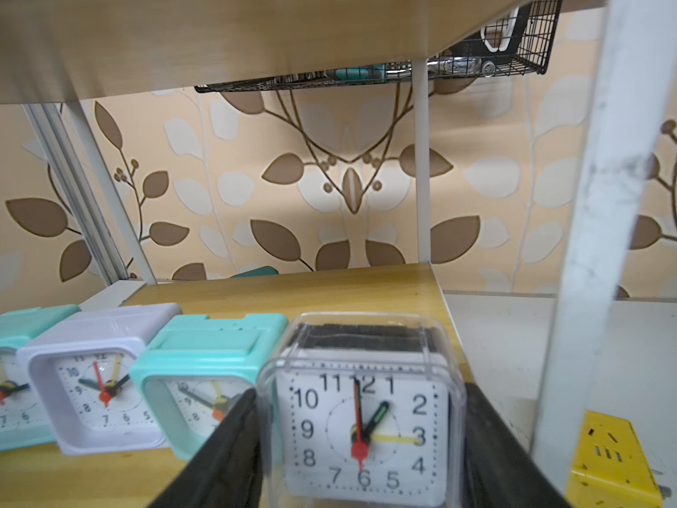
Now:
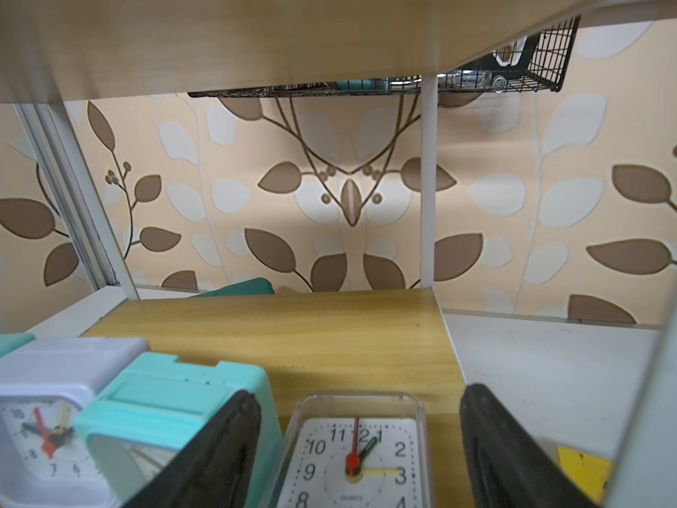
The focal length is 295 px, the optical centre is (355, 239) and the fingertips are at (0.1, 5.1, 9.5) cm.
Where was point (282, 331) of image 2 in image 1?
[293, 304]
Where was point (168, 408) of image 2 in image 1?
[212, 348]
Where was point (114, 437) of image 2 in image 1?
[168, 376]
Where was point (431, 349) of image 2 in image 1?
[428, 313]
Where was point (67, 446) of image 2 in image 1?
[118, 397]
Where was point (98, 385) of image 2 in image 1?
[146, 338]
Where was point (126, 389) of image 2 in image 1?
[170, 341]
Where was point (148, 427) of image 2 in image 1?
[198, 364]
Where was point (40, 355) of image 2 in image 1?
[90, 320]
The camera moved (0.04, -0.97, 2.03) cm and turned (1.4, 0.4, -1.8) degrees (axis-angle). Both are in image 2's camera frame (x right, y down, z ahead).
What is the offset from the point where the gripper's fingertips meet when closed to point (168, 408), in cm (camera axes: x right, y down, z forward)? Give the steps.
Match in image 1: (212, 348)
Lens distortion: small
Corrected for the turn = (212, 348) rotated by (-1.4, -0.4, 1.8) degrees = (205, 352)
Parallax in y = 352 - 408 = -56 px
Pixels from centre = 352 - 239 = 113 px
Depth = (focal length * move down - pixels from centre * move ahead) / parallax = (295 * (-0.97) - 113 * 2.03) / (-56) = (-286.15 - 229.39) / (-56) = -515.54 / (-56) = 9.2 cm
Right of the camera ~ -5.9 cm
Down from the camera ~ 4.9 cm
Offset = (right, down, depth) - fingertips = (-5.9, 4.9, 9.2) - (0.1, 5.1, 9.5) = (-6.0, -0.2, -0.3) cm
Between the fingers? no
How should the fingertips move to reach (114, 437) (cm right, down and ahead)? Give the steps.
Match in image 1: (168, 376)
Lens distortion: small
Corrected for the turn = (168, 376) rotated by (-1.4, -0.4, 1.8) degrees = (159, 379)
Parallax in y = 379 - 437 = -58 px
Pixels from centre = 379 - 239 = 140 px
Depth = (focal length * move down - pixels from centre * move ahead) / parallax = (295 * (-0.97) - 140 * 2.03) / (-58) = (-286.15 - 284.2) / (-58) = -570.35 / (-58) = 9.8 cm
Right of the camera ~ -8.1 cm
Down from the camera ~ 6.2 cm
Offset = (right, down, depth) - fingertips = (-8.1, 6.2, 9.8) - (0.1, 5.1, 9.5) = (-8.2, 1.1, 0.3) cm
Between the fingers? no
